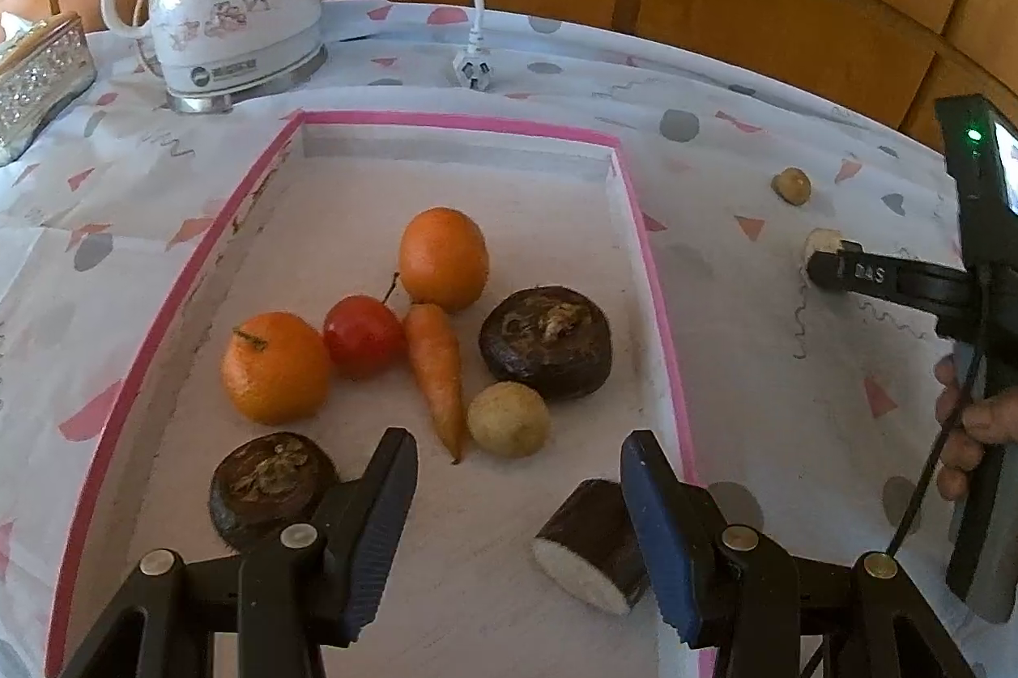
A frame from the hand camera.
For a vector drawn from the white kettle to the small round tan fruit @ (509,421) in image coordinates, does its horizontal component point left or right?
right

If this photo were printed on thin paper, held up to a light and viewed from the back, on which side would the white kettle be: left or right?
right

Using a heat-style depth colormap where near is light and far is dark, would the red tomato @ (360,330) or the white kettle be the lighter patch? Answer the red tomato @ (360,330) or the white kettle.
the red tomato

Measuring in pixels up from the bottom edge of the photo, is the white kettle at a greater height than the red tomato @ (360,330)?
yes

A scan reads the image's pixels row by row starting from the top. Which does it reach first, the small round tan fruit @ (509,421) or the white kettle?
the white kettle

